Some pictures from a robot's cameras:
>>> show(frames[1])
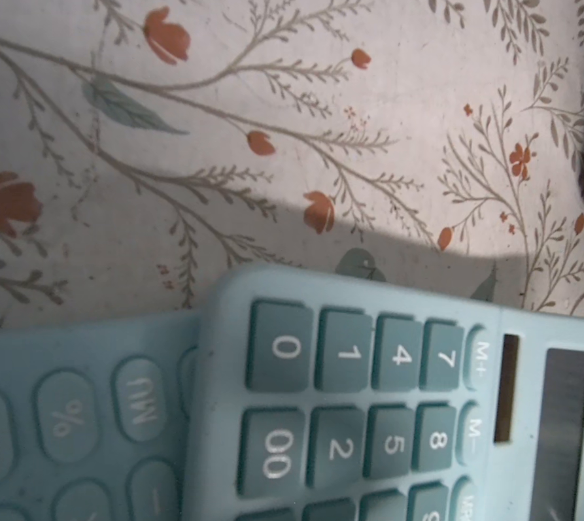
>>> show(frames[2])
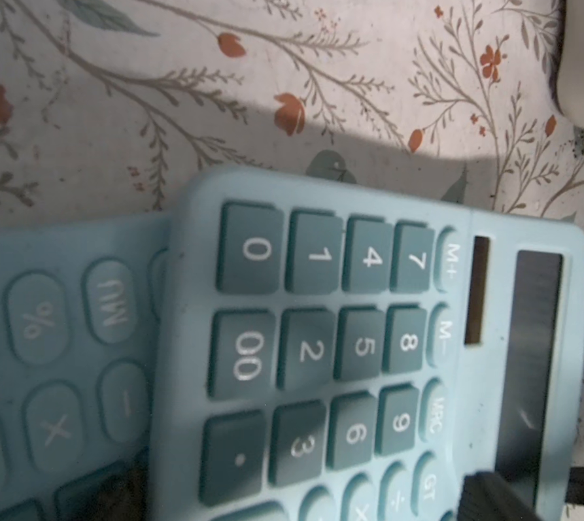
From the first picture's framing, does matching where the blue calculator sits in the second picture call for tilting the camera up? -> No
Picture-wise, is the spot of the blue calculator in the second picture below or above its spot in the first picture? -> Above
